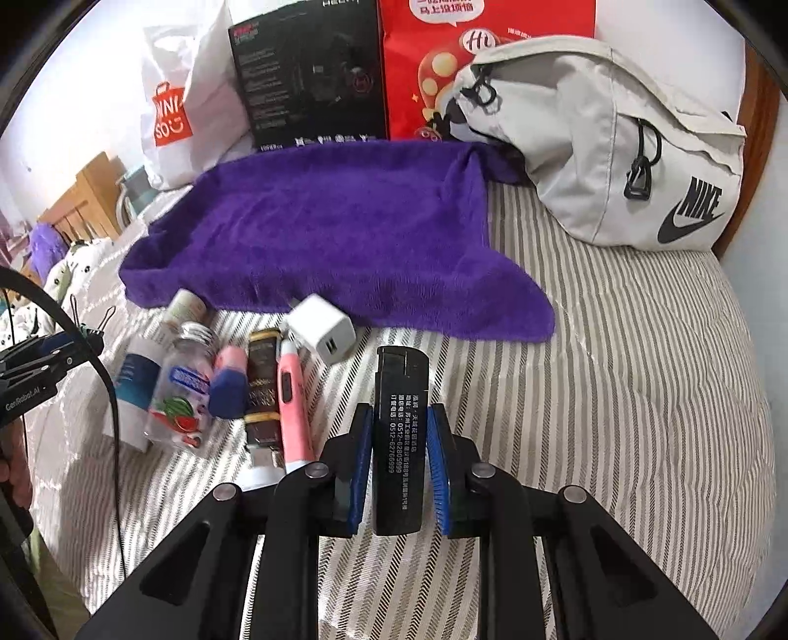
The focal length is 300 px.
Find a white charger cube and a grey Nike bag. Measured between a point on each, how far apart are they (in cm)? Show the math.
White charger cube: pixel (323, 327), depth ≈ 15.8 cm
Grey Nike bag: pixel (615, 143), depth ≈ 14.4 cm
Difference across the image ≈ 23.8 cm
Depth difference = 15.8 - 14.4 = 1.4 cm
Total distance = sqrt(difference across the image^2 + depth difference^2) = sqrt(23.8^2 + 1.4^2) = 23.8 cm
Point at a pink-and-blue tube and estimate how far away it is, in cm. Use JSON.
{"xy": [228, 381], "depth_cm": 14.1}
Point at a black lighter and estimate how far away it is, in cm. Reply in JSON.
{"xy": [400, 433], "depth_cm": 11.0}
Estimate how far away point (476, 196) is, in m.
0.207
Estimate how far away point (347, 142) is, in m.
0.280
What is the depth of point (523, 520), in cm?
5.3
